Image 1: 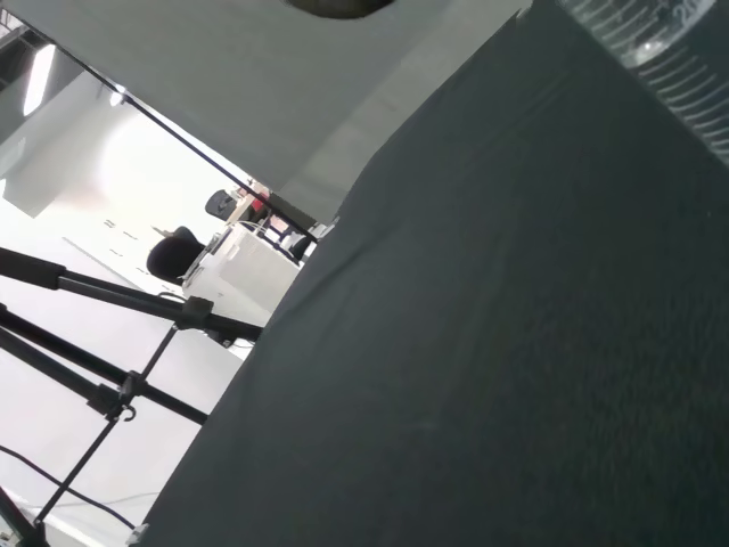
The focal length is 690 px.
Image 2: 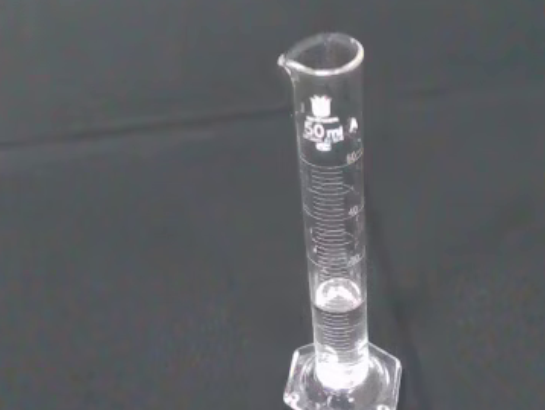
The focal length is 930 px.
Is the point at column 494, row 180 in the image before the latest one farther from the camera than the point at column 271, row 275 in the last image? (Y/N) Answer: N
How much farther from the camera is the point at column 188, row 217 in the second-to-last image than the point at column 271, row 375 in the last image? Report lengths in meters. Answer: 7.413 m
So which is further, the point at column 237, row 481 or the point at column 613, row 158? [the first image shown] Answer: the point at column 237, row 481
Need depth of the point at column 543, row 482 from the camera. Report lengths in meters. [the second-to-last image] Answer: about 0.208 m
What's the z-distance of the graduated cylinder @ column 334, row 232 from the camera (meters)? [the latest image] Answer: about 0.391 m
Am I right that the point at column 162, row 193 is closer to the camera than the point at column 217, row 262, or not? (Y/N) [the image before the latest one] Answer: N
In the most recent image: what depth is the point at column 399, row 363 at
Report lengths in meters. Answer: about 0.480 m
